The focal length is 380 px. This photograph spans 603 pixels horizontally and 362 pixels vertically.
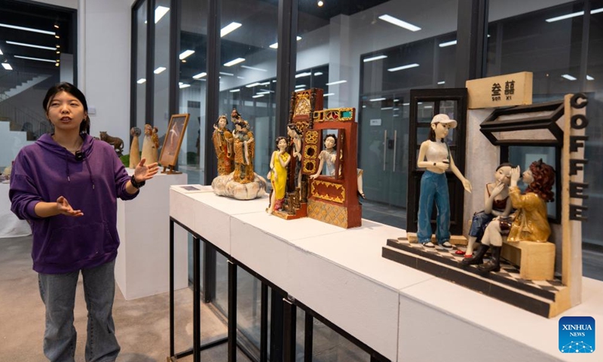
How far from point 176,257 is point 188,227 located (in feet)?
4.61

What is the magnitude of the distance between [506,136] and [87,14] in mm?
5386

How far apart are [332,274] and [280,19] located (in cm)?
151

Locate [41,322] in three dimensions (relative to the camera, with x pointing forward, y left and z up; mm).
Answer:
(2668, 1823, -989)

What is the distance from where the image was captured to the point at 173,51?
3.51 metres

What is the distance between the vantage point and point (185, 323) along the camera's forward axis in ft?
8.95

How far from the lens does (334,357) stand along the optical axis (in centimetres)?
208

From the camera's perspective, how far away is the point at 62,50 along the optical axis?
5.30 metres

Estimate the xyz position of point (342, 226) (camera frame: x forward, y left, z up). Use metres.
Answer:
(1.35, -0.15, -0.16)

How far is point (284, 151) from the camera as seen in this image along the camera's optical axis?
158 cm

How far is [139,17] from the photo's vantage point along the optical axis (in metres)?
4.91

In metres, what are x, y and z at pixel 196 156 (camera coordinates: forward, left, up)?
(3.24, 0.89, 0.21)

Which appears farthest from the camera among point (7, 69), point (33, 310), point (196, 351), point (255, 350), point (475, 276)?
point (7, 69)

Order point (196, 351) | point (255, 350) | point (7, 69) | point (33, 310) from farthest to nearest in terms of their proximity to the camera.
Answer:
1. point (7, 69)
2. point (33, 310)
3. point (255, 350)
4. point (196, 351)

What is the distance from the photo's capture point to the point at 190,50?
11.2 feet

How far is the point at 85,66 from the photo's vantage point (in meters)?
4.82

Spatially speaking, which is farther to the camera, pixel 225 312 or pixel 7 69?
pixel 7 69

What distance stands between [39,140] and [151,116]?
2.92 meters

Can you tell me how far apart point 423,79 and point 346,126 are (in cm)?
37

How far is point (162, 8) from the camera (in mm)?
4008

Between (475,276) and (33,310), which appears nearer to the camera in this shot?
(475,276)

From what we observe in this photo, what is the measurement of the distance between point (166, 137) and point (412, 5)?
2170 millimetres

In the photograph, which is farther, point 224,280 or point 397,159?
point 224,280
